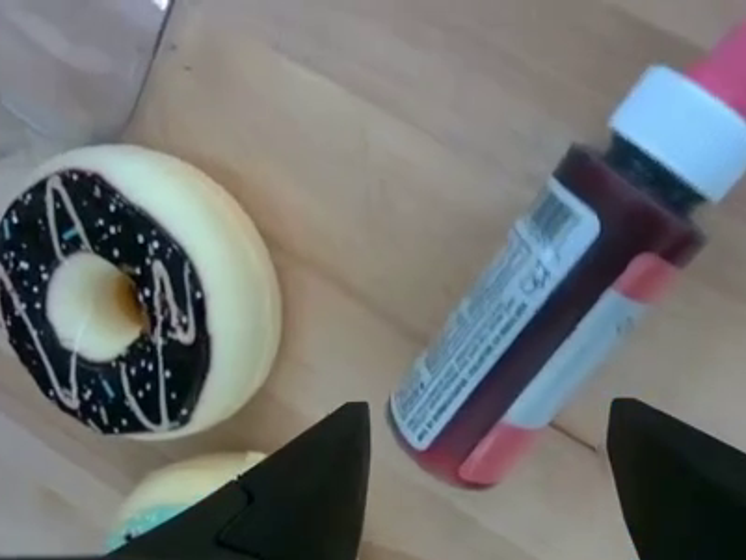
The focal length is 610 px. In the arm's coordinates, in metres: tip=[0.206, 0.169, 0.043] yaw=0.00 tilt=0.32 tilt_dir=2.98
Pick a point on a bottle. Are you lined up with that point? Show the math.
Bottle: pixel (607, 239)
Spot straight below the gripper: (523, 393)
Offset right in the picture ≈ 0.014 m
Offset up in the picture ≈ 0.033 m
Picture right, in the arm's axes = (cos(yaw), sin(yaw)) = (cos(0.00), sin(0.00)) = (1.000, 0.000)
Picture up, in the arm's axes = (-sin(yaw), cos(yaw)) = (0.000, 1.000)
Move = offset right × picture right + offset up × picture up = 0.014 × (1.000, 0.000) + 0.033 × (0.000, 1.000) = (0.014, 0.033) m
Goal = tip + move = (0.206, 0.169) + (0.014, 0.033) = (0.220, 0.202) m
Distance to move = √(0.014² + 0.033²) = 0.036 m
Lined up (within 0.02 m)? 0.036 ≥ 0.02, so no
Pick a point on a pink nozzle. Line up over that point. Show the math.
Pink nozzle: pixel (735, 73)
Spot straight below the gripper: (523, 393)
Offset right in the picture ≈ 0.034 m
Offset up in the picture ≈ 0.063 m
Picture right, in the arm's axes = (cos(yaw), sin(yaw)) = (cos(0.00), sin(0.00)) = (1.000, 0.000)
Picture up, in the arm's axes = (-sin(yaw), cos(yaw)) = (0.000, 1.000)
Move = offset right × picture right + offset up × picture up = 0.034 × (1.000, 0.000) + 0.063 × (0.000, 1.000) = (0.034, 0.063) m
Goal = tip + move = (0.206, 0.169) + (0.034, 0.063) = (0.240, 0.232) m
Distance to move = √(0.034² + 0.063²) = 0.072 m
Lined up to begin with (within 0.02 m)? 0.072 ≥ 0.02, so no
